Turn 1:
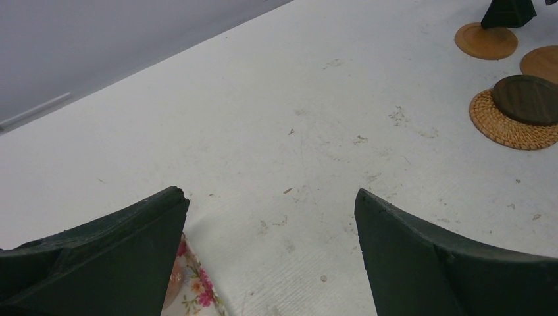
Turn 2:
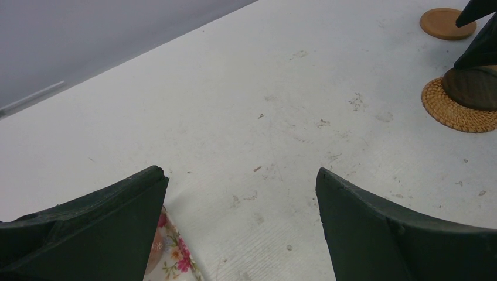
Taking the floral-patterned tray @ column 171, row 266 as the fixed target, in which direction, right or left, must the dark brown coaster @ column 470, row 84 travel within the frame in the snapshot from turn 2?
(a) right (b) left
(b)

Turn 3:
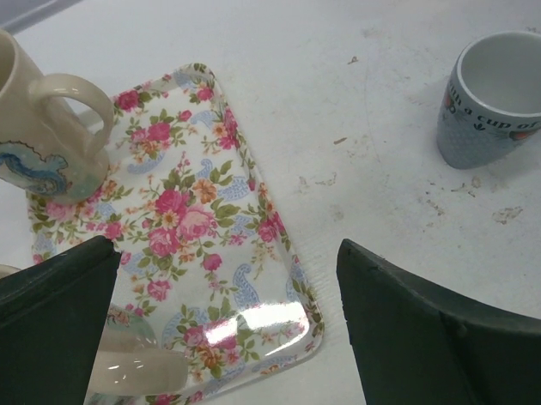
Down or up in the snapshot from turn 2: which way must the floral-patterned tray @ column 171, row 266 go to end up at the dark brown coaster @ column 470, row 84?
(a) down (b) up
(b)

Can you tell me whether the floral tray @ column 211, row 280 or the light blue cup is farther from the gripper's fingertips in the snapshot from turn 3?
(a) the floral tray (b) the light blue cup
(b)

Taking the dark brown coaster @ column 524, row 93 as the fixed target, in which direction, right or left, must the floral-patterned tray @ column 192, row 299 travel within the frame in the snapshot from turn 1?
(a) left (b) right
(b)

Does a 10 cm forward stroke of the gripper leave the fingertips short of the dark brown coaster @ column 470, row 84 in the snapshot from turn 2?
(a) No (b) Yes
(b)

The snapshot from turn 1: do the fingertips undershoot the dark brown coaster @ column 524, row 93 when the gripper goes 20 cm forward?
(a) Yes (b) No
(a)

